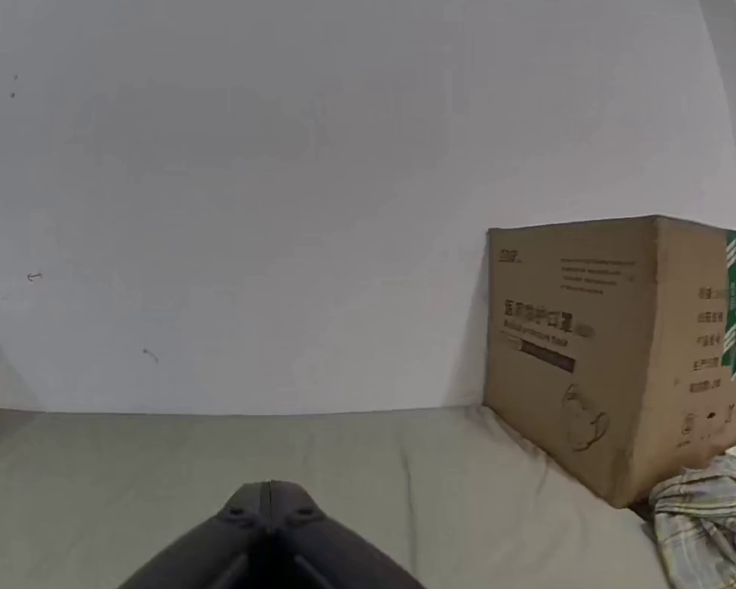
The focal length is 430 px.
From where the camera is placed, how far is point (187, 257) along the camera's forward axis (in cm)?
100.4

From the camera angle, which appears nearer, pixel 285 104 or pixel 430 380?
pixel 285 104

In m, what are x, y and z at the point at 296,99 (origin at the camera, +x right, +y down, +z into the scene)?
(-0.167, -0.508, 1.030)

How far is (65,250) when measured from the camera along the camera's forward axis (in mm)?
922

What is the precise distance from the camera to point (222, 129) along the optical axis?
3.264 feet

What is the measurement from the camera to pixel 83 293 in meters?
0.944

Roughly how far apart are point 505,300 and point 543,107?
0.612 m

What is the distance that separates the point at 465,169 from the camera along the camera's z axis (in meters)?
1.150

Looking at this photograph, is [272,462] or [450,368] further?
[450,368]

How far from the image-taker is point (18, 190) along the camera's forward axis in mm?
870

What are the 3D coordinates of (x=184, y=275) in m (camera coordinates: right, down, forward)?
(-0.459, -0.051, 1.006)

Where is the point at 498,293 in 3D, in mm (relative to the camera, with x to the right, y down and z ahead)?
(355, -5, 1143)

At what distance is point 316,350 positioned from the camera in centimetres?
110.0

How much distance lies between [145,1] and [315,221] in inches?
31.67

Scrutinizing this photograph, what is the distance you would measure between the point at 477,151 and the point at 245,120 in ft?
2.073

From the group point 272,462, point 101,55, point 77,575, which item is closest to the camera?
point 77,575

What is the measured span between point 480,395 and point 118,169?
1.181m

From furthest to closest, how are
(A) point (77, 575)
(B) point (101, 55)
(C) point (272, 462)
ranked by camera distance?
(B) point (101, 55)
(C) point (272, 462)
(A) point (77, 575)

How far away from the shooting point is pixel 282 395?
1.090 metres

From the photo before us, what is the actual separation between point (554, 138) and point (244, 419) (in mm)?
1208

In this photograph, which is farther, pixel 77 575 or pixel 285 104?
pixel 285 104

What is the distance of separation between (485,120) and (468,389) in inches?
30.09

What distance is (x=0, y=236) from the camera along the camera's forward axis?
867mm
